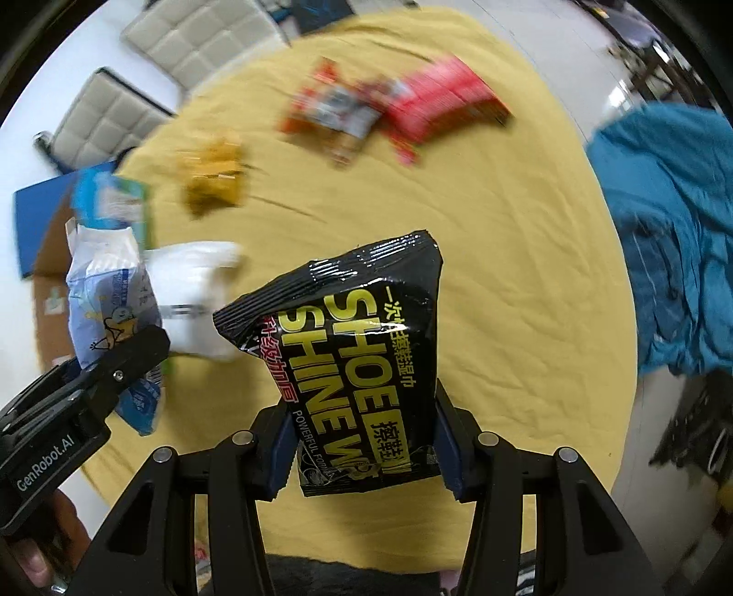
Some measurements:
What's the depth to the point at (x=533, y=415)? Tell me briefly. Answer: Looks like 16.4 centimeters.
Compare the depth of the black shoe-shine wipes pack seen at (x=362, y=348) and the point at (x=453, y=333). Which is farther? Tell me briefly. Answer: The point at (x=453, y=333), I'd say.
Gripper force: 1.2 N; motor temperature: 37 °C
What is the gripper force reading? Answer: 1.2 N
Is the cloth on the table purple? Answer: No, it's yellow.
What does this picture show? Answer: A gripper holds a printed packet over a cloth-covered table with several other packets on it, while another gripper holds a packet at the left.
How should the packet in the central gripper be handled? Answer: Grip it gently but firmly so the soft wrapper doesn't tear or slip.
